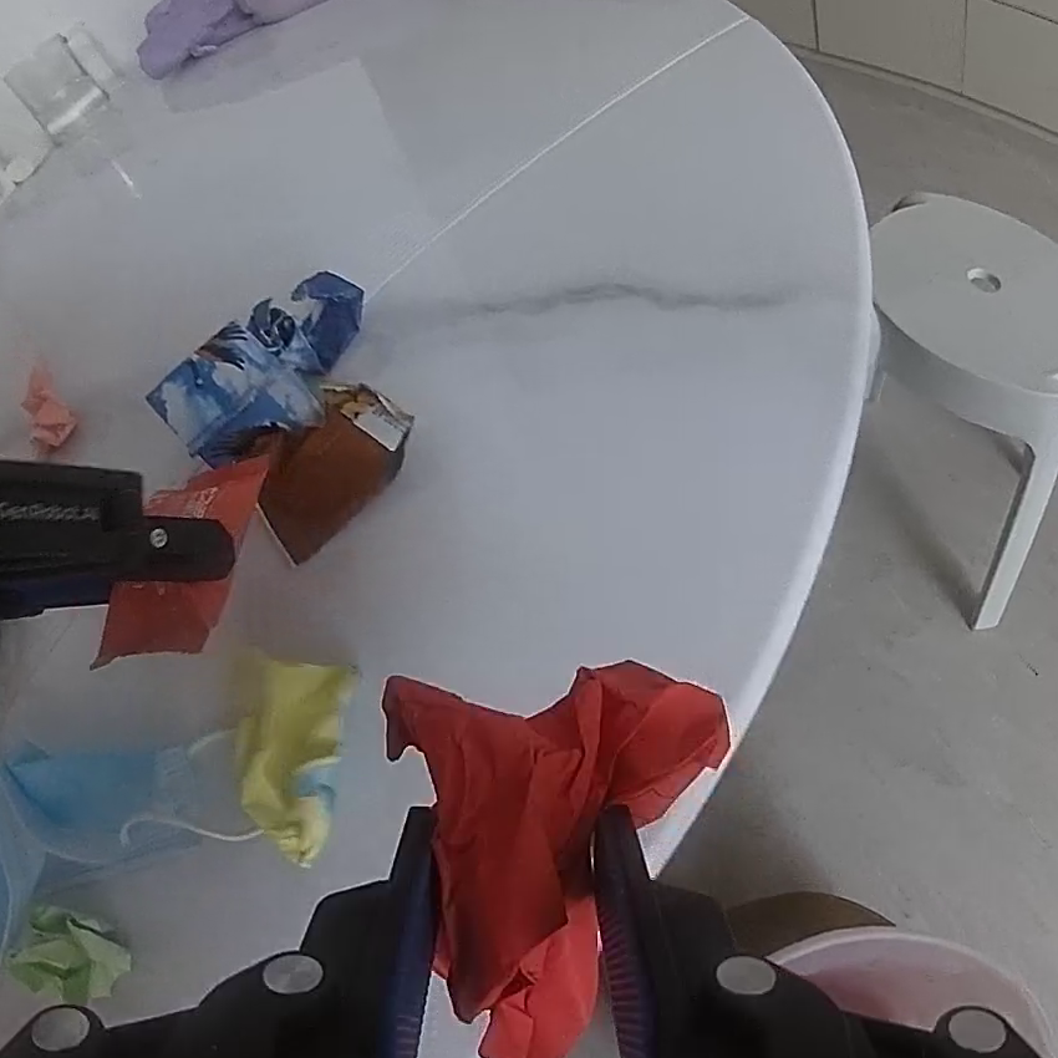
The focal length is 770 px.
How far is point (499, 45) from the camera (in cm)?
40.2
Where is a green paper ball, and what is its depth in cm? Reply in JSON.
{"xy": [69, 947], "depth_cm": 21.3}
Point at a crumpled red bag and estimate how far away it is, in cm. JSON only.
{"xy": [530, 817], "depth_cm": 10.9}
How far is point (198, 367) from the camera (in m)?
0.268
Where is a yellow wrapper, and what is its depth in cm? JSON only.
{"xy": [288, 756], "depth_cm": 21.5}
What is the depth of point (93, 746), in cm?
26.5
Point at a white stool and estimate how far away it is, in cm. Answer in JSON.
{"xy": [978, 345], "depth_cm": 57.4}
